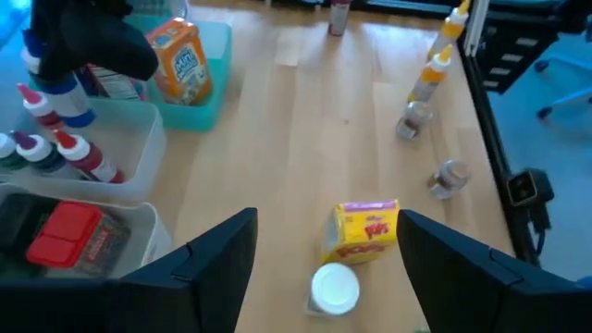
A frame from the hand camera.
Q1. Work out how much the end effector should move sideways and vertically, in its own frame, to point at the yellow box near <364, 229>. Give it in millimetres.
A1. 52 mm to the right, 96 mm down.

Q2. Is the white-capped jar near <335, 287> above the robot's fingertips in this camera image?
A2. Nope.

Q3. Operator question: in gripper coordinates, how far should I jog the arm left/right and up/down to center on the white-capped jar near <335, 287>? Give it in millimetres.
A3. 23 mm to the right, 141 mm down.

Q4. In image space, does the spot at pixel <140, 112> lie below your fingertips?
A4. Nope.

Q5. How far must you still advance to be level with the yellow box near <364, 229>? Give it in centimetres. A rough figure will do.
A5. About 15 cm.

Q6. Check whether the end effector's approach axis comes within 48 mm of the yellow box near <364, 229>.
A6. Nope.

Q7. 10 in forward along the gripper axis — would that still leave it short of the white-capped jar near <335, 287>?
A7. Nope.

